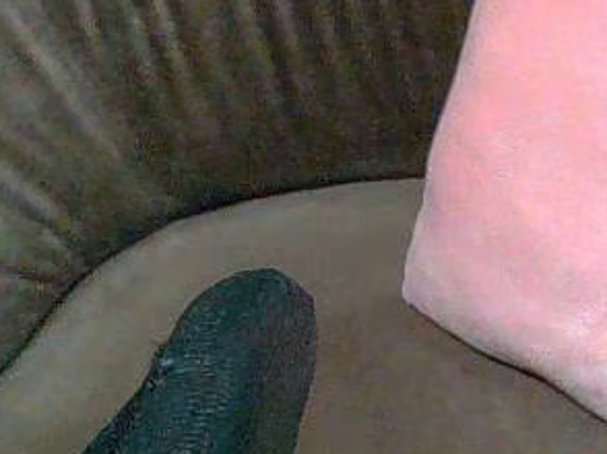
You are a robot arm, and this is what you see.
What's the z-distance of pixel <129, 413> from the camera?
7.4 centimetres
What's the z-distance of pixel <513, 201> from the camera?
50.2 centimetres
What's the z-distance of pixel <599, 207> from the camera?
46.9 centimetres
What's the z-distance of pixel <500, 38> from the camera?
49.2 centimetres
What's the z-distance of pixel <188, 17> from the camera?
67.8 centimetres
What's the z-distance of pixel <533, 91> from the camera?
47.9 centimetres
